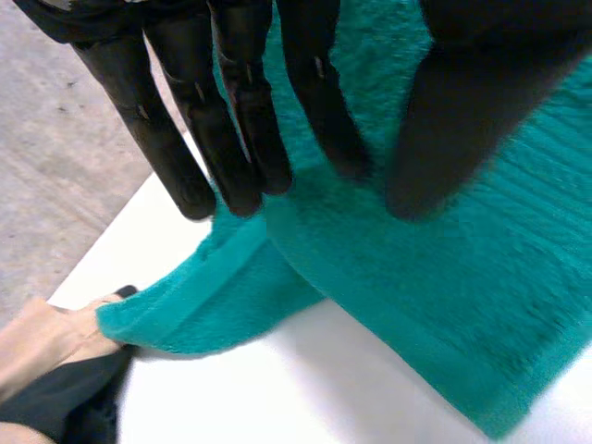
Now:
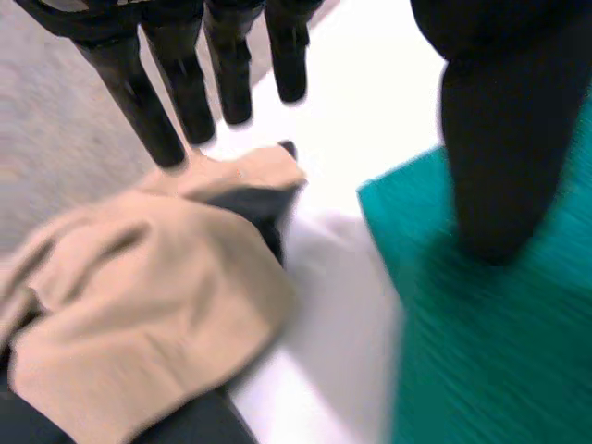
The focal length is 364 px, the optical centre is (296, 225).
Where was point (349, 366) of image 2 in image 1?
out of view
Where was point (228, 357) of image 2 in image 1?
out of view
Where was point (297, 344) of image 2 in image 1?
out of view
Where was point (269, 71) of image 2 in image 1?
[129, 200]
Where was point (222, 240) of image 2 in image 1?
out of view
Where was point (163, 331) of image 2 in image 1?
out of view
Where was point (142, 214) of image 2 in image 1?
out of view
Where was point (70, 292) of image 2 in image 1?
out of view
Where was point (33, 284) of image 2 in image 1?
out of view
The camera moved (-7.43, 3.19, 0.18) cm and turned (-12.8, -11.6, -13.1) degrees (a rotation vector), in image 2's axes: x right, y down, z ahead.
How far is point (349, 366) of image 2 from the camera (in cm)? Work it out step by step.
Match in image 1: out of view, so can't triangulate
Depth by eye ≈ 18.5 cm
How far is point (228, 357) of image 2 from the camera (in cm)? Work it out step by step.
Match in image 1: out of view, so can't triangulate
Depth by eye ≈ 19.4 cm
